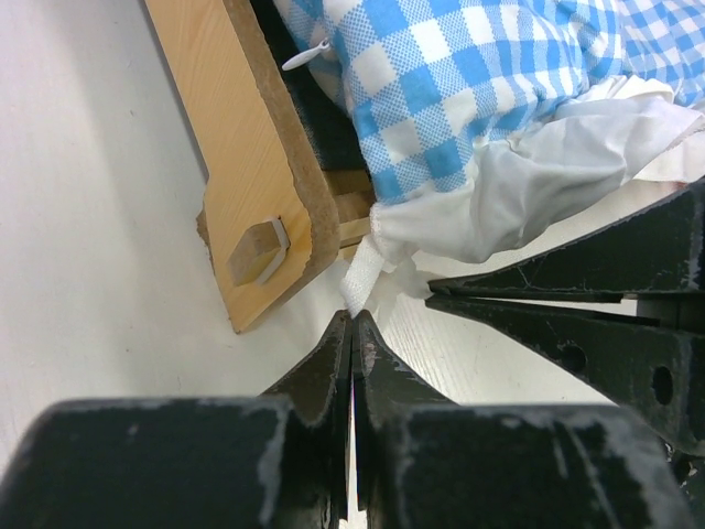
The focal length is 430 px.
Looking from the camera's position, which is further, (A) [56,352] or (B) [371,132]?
(A) [56,352]

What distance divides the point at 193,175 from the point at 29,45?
0.094 metres

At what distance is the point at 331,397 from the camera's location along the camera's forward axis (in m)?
0.077

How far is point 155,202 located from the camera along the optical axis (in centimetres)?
20.3

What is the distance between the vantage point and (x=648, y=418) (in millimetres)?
87

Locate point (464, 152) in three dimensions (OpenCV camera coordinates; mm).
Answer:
(29, -31, 121)

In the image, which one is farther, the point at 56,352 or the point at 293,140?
the point at 56,352

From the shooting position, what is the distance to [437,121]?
115mm

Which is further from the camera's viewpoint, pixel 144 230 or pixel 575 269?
pixel 144 230

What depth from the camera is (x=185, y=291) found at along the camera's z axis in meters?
0.195

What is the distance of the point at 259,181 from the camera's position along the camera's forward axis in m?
0.136

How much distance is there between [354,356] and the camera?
0.102m

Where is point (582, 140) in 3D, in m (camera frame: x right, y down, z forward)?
(0.070, -0.039, 0.135)

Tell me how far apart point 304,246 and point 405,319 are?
0.136 meters

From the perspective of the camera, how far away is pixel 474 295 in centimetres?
15.6

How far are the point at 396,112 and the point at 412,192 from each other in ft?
0.074

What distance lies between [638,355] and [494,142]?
0.267 feet

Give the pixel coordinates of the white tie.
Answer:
(362, 281)
